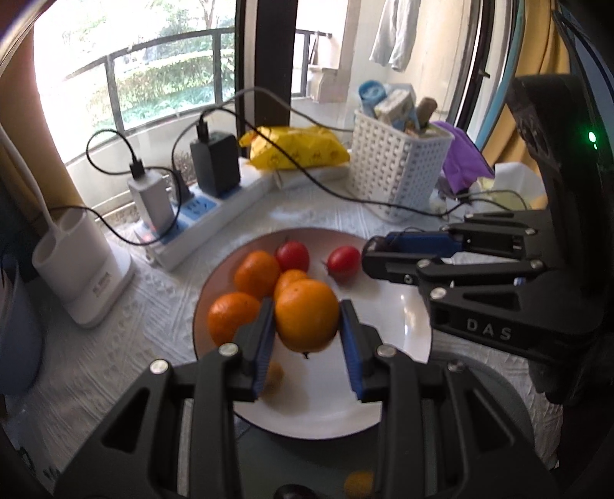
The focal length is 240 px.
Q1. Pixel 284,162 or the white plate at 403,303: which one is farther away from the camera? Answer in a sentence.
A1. When pixel 284,162 and the white plate at 403,303 are compared by camera distance, the farther is pixel 284,162.

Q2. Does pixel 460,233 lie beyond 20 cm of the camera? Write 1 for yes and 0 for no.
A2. 0

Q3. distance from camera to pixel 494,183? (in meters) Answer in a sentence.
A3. The depth of pixel 494,183 is 0.250 m.

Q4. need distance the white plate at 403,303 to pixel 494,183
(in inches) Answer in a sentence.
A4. Measured in 3D, the distance from the white plate at 403,303 to pixel 494,183 is 9.8 in.

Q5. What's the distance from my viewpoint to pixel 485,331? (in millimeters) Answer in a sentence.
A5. The range from the camera to pixel 485,331 is 64 mm.

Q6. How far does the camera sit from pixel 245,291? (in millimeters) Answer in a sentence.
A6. The distance between the lens and pixel 245,291 is 172 mm.

